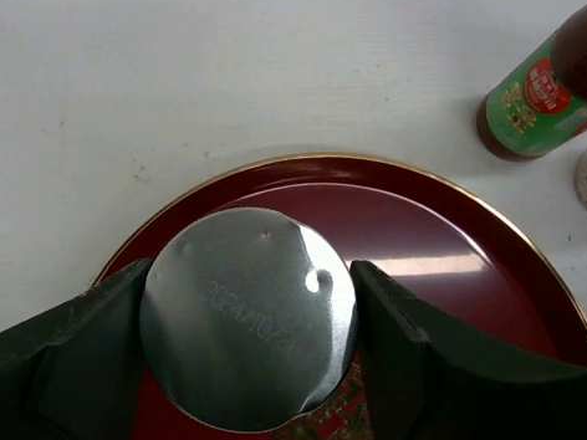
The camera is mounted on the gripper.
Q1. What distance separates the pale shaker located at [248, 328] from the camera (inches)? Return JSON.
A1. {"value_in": 4.9}

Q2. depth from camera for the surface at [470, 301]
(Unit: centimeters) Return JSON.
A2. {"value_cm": 29.5}

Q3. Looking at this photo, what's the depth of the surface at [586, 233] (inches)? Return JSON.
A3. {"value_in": 12.5}

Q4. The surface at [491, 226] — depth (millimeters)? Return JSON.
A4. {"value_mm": 289}

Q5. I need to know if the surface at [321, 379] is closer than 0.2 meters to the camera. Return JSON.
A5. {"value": true}

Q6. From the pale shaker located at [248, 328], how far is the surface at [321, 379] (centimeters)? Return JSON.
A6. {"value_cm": 2.2}

